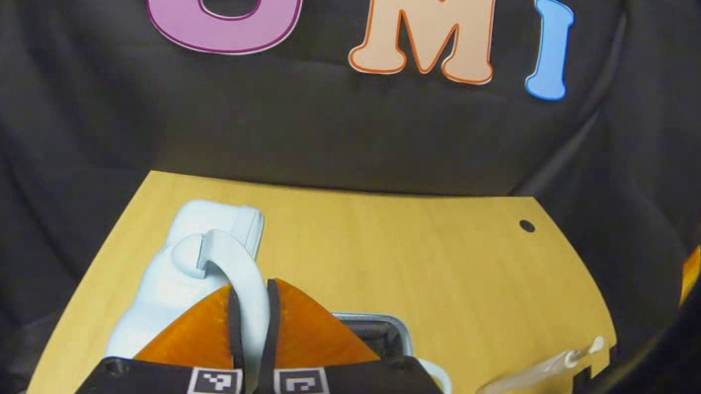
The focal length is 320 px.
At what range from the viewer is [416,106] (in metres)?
0.589

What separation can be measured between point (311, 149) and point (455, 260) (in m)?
0.387

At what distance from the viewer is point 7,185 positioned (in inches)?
15.56

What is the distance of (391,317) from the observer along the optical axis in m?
0.409

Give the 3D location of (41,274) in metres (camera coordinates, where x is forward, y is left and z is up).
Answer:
(0.539, 0.806, -0.303)

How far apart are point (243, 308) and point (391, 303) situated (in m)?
0.414

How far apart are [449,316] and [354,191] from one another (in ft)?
1.263

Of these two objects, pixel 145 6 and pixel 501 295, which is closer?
pixel 145 6

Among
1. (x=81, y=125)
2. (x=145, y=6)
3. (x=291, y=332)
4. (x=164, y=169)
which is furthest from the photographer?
(x=164, y=169)

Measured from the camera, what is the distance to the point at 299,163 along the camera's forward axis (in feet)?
2.129

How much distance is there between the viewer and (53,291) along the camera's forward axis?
58.6cm

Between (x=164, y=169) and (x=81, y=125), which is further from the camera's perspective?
(x=164, y=169)

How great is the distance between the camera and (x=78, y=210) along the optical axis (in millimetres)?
566

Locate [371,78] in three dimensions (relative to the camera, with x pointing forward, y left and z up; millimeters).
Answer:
(530, -47, 235)

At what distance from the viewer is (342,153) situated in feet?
2.111

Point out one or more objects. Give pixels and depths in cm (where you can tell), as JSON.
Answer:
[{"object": "wooden table", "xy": [420, 263], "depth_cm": 57.7}, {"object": "light-blue suitcase", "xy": [183, 282]}]

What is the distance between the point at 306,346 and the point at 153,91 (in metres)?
0.576

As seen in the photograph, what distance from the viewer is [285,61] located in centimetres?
47.8
